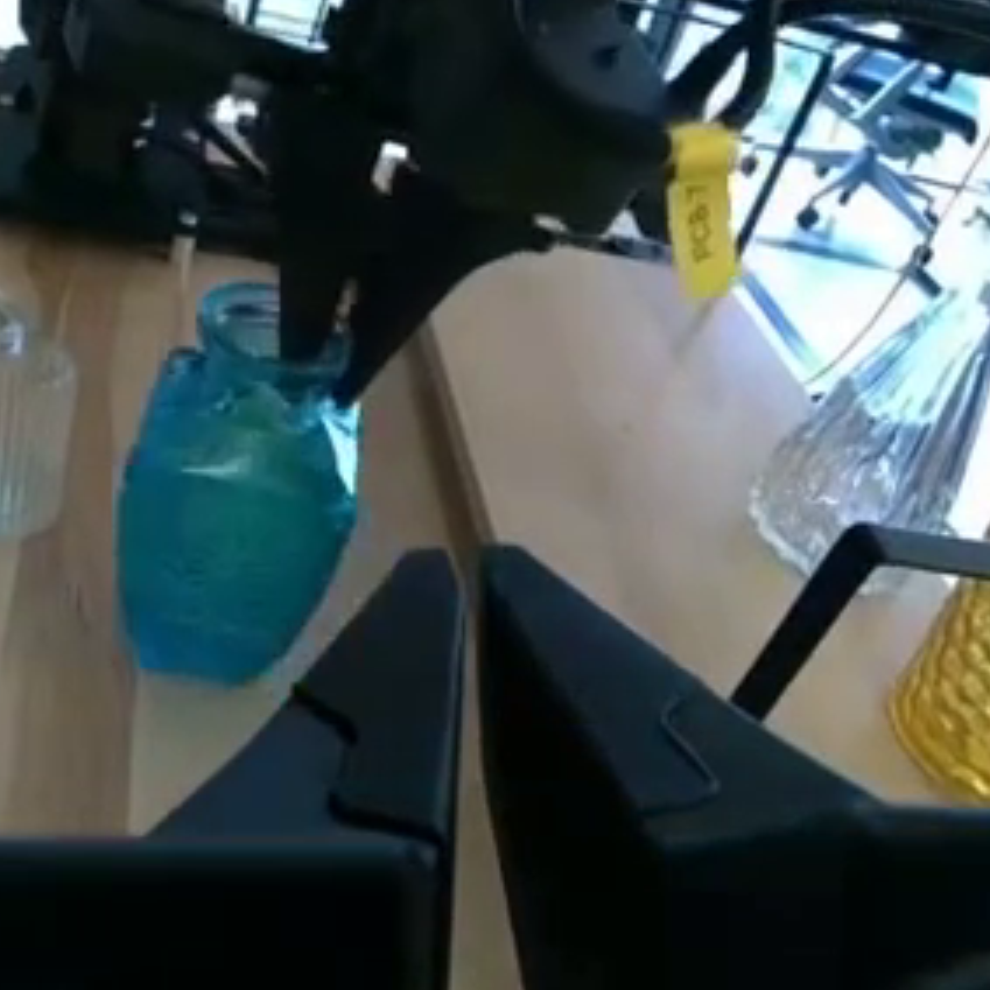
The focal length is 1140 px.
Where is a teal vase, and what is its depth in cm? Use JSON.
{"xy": [236, 515], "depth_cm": 32.4}
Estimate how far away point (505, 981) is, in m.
0.318
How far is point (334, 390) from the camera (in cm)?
32.9
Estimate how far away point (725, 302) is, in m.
0.629
